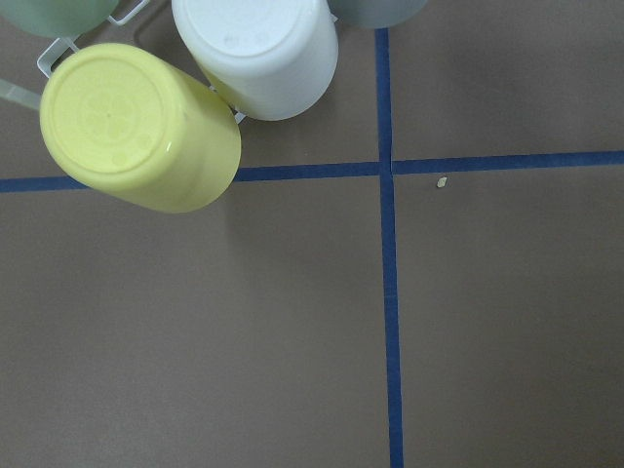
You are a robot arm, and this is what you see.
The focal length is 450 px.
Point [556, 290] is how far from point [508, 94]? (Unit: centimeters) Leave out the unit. 14.4
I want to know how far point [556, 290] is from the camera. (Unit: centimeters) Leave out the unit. 32.5
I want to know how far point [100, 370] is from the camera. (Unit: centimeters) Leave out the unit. 33.7
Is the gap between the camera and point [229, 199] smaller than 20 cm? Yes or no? no
